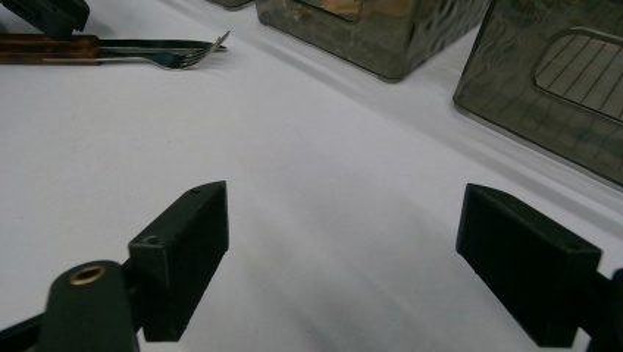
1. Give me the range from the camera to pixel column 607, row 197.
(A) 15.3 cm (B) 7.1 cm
A
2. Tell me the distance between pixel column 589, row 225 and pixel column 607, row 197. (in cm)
2.3 cm
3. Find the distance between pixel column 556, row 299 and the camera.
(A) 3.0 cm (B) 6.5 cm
B
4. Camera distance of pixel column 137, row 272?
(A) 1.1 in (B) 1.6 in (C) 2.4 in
C
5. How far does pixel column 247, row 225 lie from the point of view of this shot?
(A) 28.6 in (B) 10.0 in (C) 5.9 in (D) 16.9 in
C
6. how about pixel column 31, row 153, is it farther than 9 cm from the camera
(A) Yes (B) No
A
